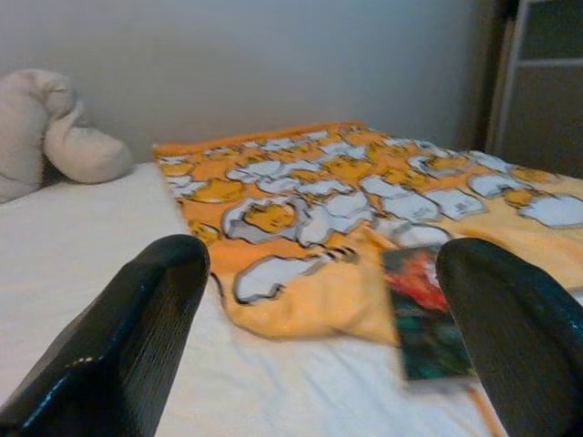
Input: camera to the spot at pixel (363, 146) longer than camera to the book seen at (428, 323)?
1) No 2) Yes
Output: 2
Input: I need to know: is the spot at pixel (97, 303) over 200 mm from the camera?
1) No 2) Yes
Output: 1
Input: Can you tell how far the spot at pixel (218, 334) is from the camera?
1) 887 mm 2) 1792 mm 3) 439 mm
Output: 3
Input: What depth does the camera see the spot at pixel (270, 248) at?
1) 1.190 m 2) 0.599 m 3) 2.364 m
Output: 2
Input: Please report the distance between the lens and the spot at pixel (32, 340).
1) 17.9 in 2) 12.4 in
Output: 1
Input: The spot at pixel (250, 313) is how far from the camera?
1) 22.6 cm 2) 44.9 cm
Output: 2
